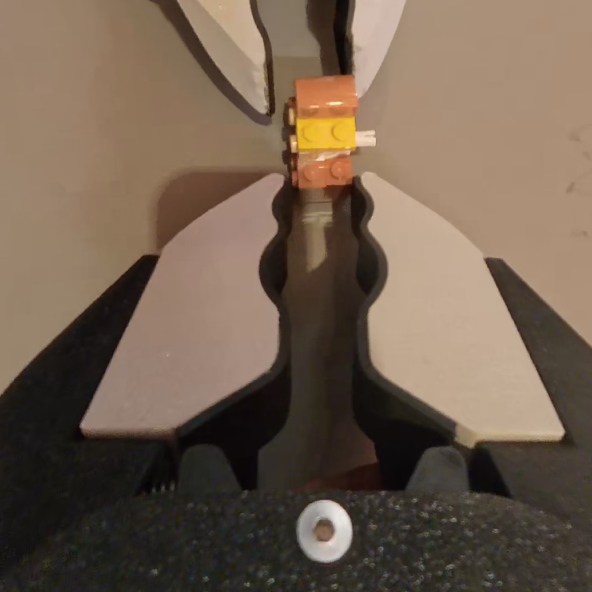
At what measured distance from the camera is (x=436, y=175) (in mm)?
151

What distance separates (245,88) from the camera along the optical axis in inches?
5.09

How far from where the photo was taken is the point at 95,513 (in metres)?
0.057

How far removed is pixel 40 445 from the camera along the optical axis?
0.222 ft

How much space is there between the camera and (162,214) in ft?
0.494

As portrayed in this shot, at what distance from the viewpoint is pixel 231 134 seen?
0.498ft

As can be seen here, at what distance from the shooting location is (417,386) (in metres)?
0.072
